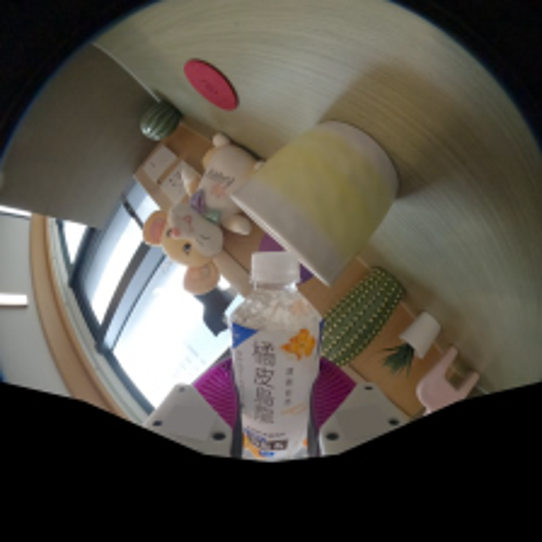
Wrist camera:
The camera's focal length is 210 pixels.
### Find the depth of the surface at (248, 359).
It's 3.9 inches away.

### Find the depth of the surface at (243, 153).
It's 11.8 inches away.

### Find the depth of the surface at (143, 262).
It's 42.0 inches away.

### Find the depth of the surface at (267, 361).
It's 3.7 inches away.

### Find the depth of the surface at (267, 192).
It's 4.1 inches away.

